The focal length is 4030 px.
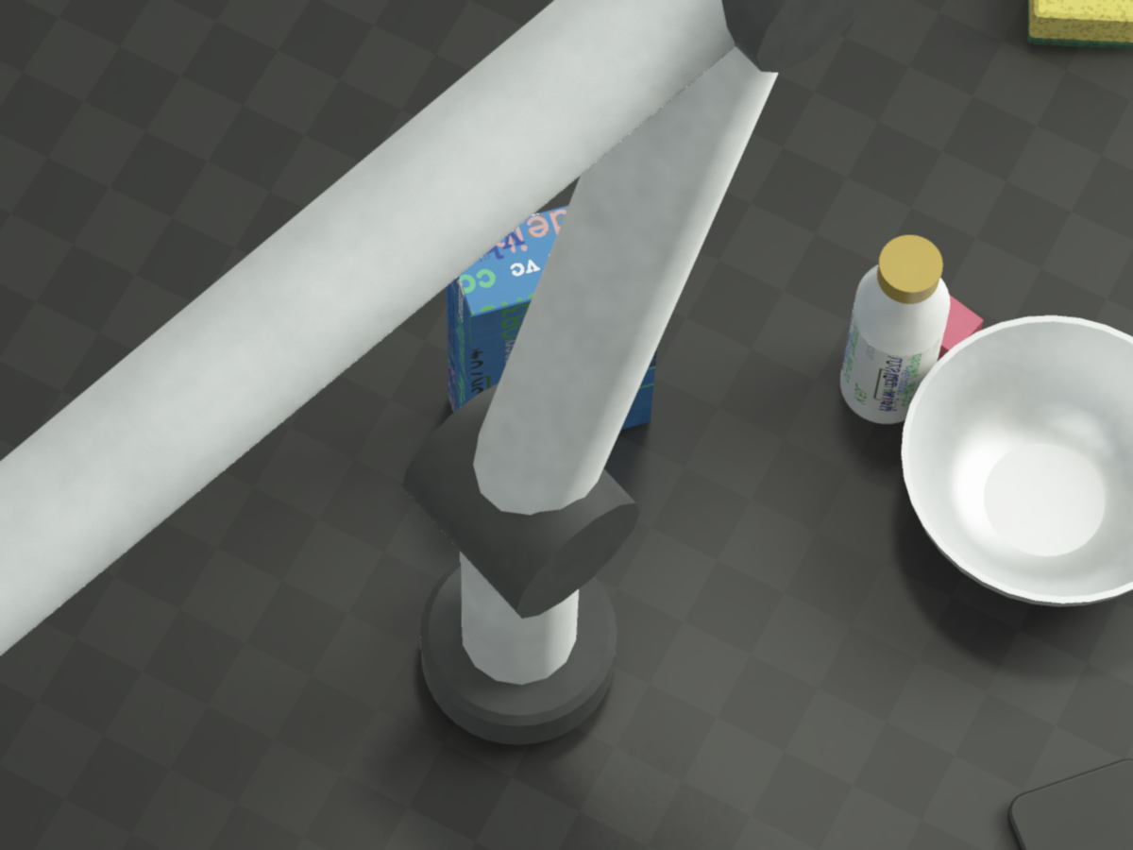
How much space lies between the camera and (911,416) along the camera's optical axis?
1.958 meters

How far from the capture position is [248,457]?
200.6 centimetres

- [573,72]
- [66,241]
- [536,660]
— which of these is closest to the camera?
[573,72]

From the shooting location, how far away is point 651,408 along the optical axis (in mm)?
2002

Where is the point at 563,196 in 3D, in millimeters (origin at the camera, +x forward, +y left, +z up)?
(2068, 2, 117)

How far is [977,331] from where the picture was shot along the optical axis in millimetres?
2022

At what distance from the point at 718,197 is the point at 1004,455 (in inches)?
18.29

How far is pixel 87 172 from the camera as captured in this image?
6.787 ft

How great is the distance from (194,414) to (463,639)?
0.477 meters

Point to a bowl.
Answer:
[1029, 459]

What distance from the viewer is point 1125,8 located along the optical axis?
2081mm

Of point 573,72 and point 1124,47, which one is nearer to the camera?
point 573,72

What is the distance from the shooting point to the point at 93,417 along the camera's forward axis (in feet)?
4.834

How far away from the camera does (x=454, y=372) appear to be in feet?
6.446

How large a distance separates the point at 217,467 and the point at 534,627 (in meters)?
0.398

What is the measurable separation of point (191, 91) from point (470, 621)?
0.367 meters

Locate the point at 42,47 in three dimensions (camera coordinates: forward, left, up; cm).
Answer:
(209.7, 27.3, 19.6)

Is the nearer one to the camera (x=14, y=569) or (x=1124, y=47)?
(x=14, y=569)
